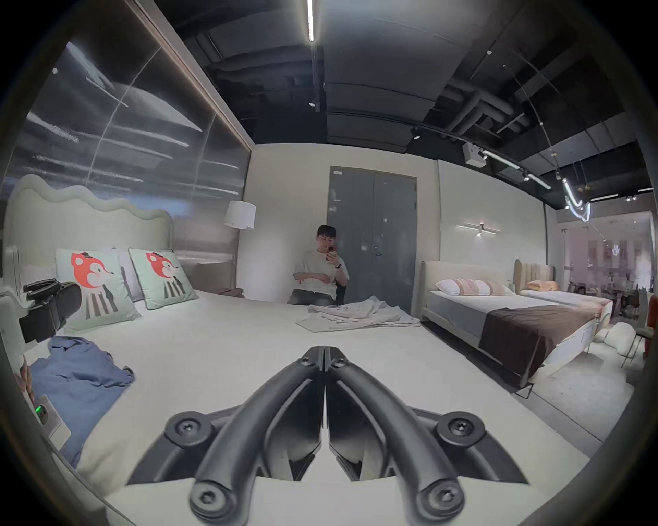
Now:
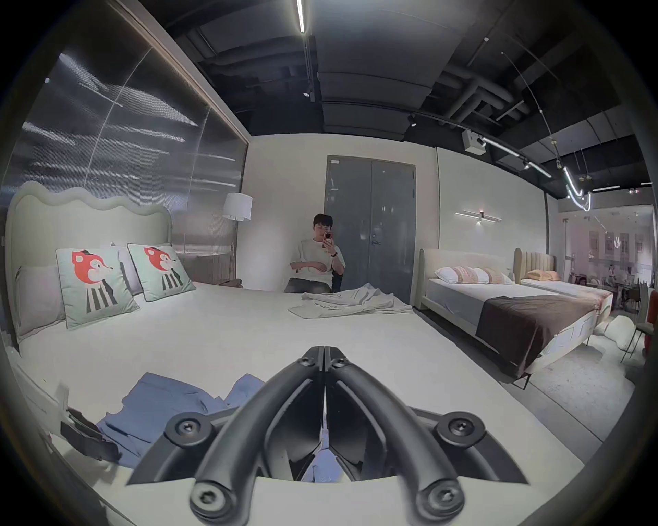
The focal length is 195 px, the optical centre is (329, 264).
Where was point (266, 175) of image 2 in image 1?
[268, 184]
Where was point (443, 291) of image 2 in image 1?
[445, 303]
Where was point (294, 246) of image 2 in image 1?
[296, 257]
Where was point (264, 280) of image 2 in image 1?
[266, 290]
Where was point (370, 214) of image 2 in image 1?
[372, 226]
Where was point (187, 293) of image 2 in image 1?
[189, 302]
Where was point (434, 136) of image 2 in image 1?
[435, 149]
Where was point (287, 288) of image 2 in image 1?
[291, 299]
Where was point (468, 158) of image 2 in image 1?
[469, 171]
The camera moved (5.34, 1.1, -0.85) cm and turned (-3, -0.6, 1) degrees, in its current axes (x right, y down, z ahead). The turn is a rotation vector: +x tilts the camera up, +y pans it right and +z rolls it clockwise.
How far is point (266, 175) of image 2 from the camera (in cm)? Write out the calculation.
Same point in image 1: (268, 184)
Lens distortion: too large to triangulate
Depth by eye ≈ 277.5 cm
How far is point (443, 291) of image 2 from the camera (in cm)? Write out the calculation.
Same point in image 1: (445, 303)
Lens distortion: too large to triangulate
Depth by eye ≈ 211.9 cm
